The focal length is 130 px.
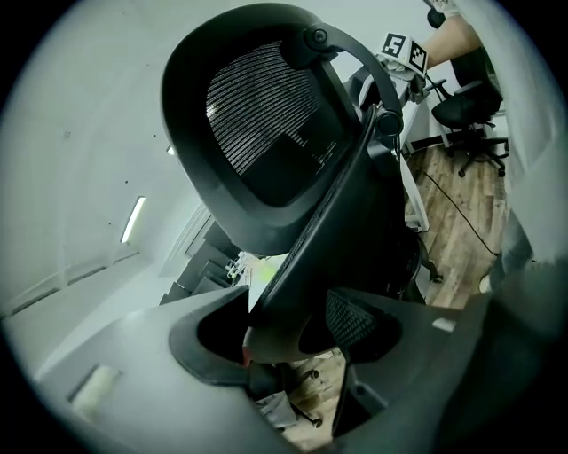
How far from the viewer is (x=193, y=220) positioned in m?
2.792

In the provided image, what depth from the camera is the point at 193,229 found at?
284.6cm

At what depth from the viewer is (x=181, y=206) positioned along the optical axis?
261.9 cm

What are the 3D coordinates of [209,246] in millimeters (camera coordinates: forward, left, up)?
(1109, 679, -195)

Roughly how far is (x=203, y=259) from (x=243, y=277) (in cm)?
47.4

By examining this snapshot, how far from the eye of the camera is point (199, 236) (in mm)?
3022

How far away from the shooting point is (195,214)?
2777 mm

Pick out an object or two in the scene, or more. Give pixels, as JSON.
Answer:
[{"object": "chair", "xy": [267, 134]}]

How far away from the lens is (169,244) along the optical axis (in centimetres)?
272.0

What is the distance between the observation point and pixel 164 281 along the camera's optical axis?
2525 mm

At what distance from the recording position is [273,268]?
2.067 ft

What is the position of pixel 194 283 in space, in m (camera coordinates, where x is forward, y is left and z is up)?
(1.015, 0.812, -0.530)
